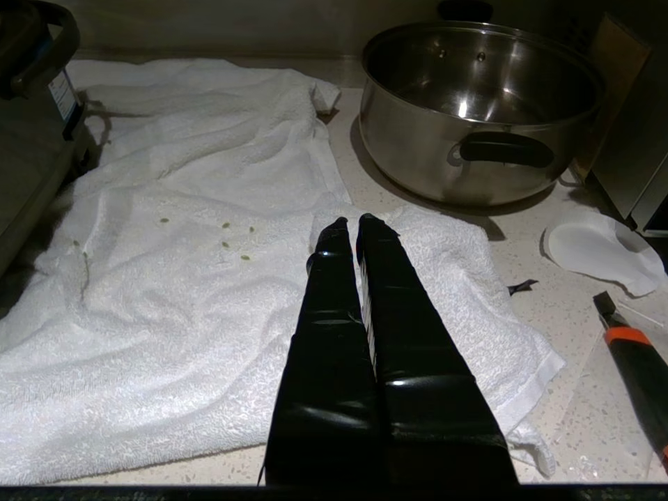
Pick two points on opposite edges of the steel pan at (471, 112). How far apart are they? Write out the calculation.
True size ≈ 21.6 cm
Edges: (360, 107), (586, 118)
Size in pixels = √((586 - 360)² + (118 - 107)²) = 226 px
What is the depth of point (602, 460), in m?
0.31
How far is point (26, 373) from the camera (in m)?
0.32
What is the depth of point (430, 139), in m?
0.42
